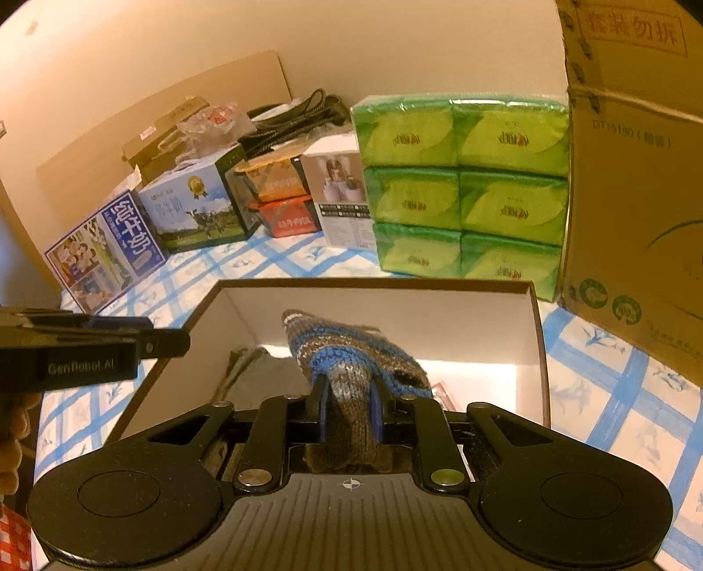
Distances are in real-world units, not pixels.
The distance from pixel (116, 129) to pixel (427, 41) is 130 centimetres.
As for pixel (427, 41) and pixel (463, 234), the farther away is pixel (427, 41).
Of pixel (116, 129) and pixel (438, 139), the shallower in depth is pixel (438, 139).
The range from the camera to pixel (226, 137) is 103 centimetres.
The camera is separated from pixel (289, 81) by 141 centimetres.
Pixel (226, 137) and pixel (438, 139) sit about 98 centimetres from each other.
